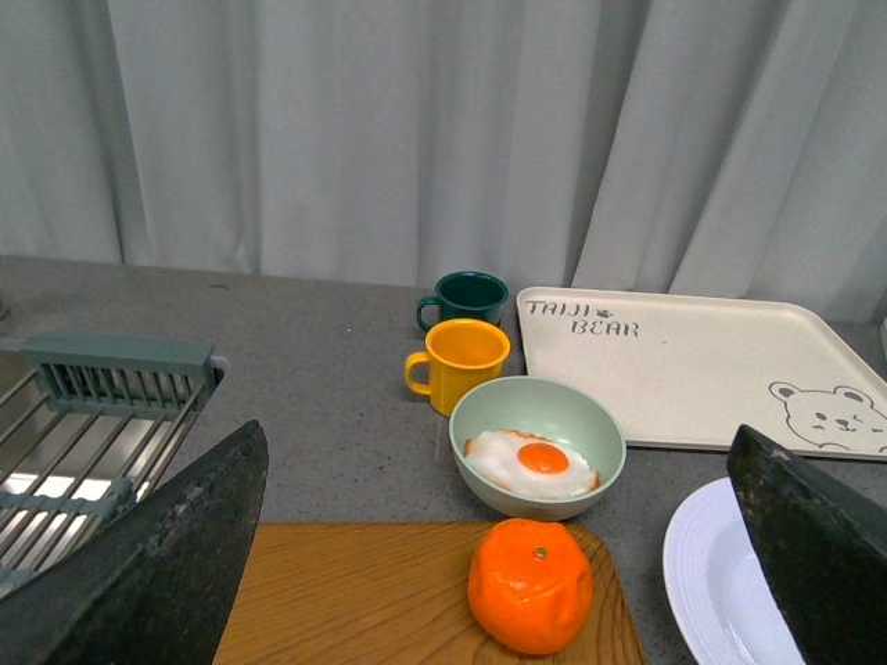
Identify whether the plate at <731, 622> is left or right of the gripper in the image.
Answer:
right
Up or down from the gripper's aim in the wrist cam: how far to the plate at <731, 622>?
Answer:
0.263 m down
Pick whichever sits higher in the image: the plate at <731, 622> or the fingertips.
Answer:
the fingertips
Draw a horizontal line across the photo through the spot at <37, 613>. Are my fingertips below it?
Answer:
no
